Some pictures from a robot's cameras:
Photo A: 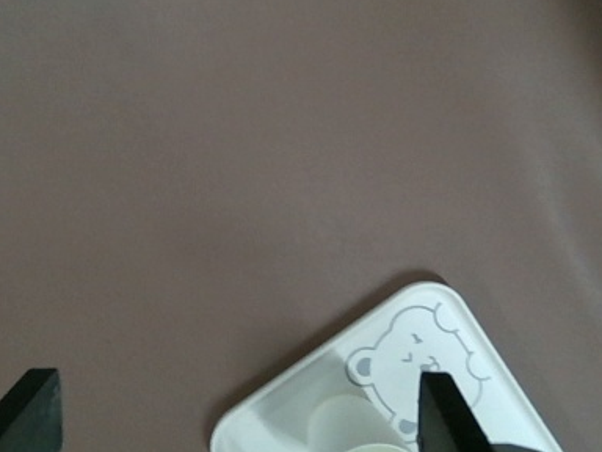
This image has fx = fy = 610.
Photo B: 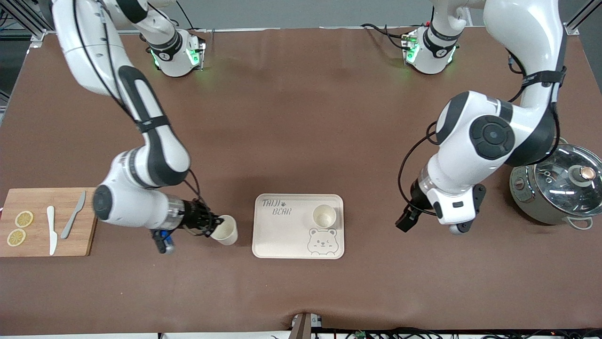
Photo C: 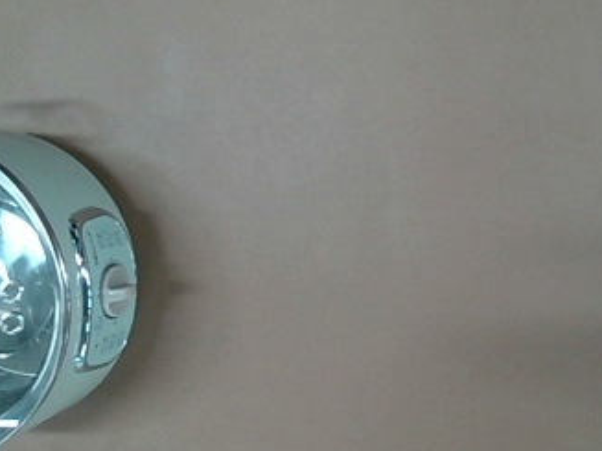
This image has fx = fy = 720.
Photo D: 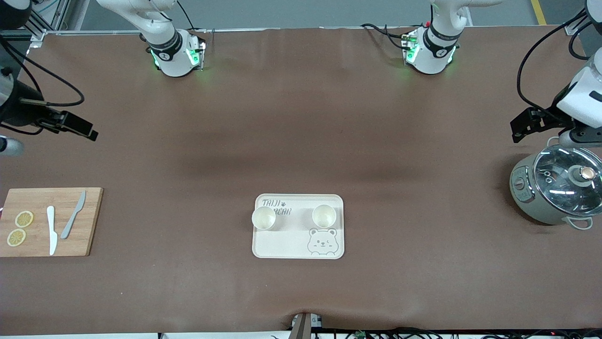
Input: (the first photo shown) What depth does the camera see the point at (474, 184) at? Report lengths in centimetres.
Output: Depth: 45.8 cm.
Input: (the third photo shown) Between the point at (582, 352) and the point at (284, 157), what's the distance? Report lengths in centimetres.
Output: Close to 29.3 cm.
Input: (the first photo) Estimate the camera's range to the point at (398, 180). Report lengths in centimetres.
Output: I'd estimate 44.8 cm.
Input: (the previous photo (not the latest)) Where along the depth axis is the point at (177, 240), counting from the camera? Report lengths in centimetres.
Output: Roughly 62.2 cm from the viewpoint.
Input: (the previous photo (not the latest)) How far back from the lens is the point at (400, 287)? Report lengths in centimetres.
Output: 59.1 cm, roughly.
